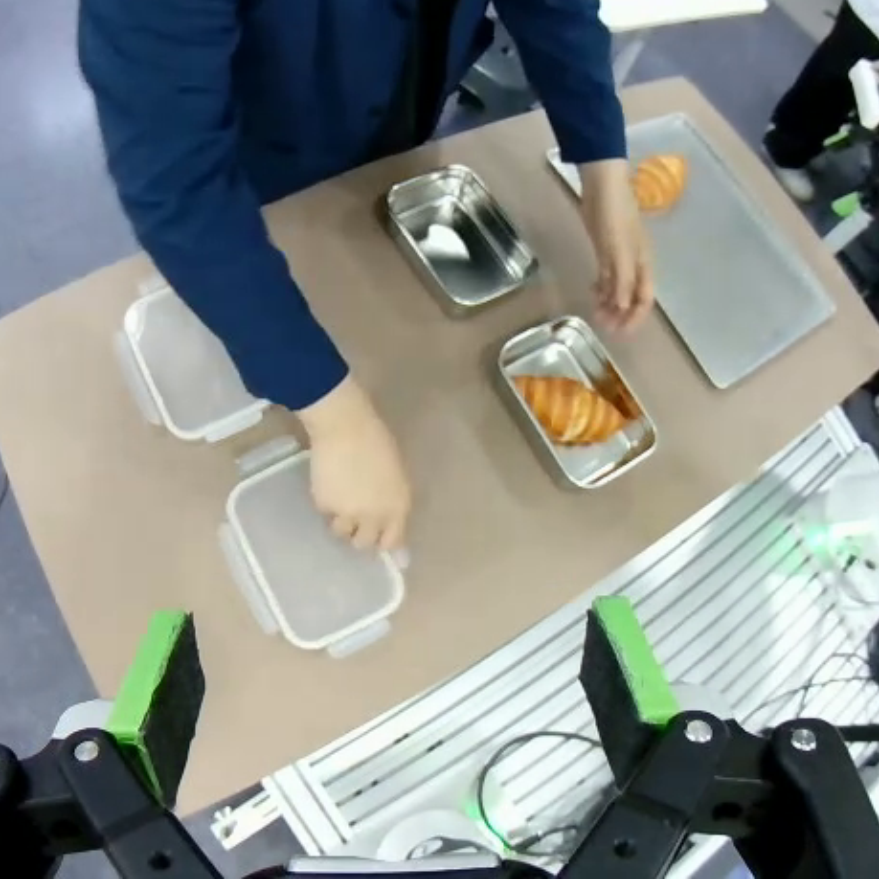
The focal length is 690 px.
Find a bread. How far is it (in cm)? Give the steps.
Position in the image: (573, 414)
Endpoints: (538, 377), (602, 441)
Size in the image = √((602 - 538)² + (441 - 377)²) = 91 px
Real size ≈ 10.3 cm
Depth = focal length · real size / size in the image = 690 · 10.3 / 91 = 78.1 cm
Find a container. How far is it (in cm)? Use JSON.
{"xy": [458, 238], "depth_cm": 85.4}
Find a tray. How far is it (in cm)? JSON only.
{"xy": [740, 293], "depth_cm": 89.0}
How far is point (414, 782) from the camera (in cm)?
75.9
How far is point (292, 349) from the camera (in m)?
0.584
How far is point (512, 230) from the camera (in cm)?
80.9
